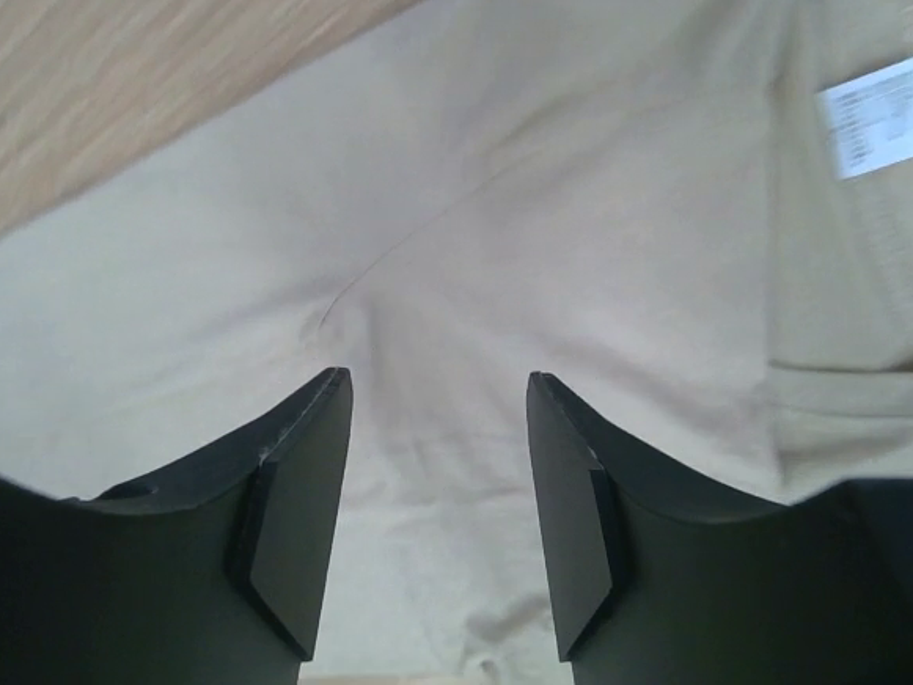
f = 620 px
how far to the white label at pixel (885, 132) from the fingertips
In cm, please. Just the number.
18
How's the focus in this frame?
Soft and somewhat blurry
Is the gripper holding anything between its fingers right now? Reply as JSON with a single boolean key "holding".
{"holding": false}
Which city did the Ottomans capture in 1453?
The Ottomans captured Constantinople in 1453.
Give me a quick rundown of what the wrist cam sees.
Two dark gripper fingers reach in from the bottom, open over a piece of light beige or grey fabric with some creases and a curved seam or fold line. A wood-grain surface shows at the top left. A white label with dark printing sits near the right edge.
